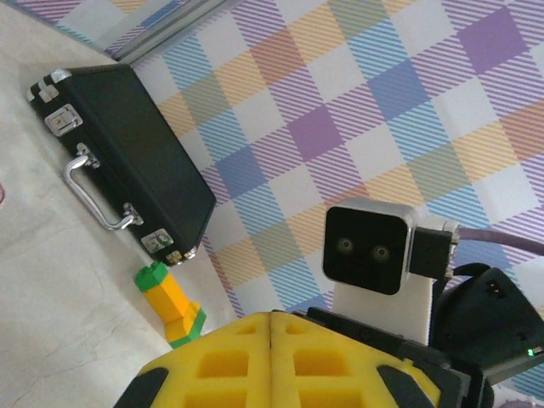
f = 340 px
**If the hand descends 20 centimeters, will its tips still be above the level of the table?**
yep

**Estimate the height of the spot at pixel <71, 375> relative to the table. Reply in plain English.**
It's 0.0 centimeters up.

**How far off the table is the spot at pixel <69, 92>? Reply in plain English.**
Its height is 5.9 centimeters.

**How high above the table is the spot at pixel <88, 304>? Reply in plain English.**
It's 0.0 centimeters up.

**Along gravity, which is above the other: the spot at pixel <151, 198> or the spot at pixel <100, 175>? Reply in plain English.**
It's the spot at pixel <151, 198>.

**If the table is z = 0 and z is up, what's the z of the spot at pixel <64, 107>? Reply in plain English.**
Its height is 4.5 centimeters.

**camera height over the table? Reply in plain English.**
It's 30.0 centimeters up.

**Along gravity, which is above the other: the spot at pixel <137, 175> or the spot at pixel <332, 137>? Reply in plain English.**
It's the spot at pixel <332, 137>.

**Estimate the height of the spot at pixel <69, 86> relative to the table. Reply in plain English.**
It's 6.3 centimeters up.

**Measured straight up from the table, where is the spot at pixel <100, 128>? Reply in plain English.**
Its height is 6.4 centimeters.

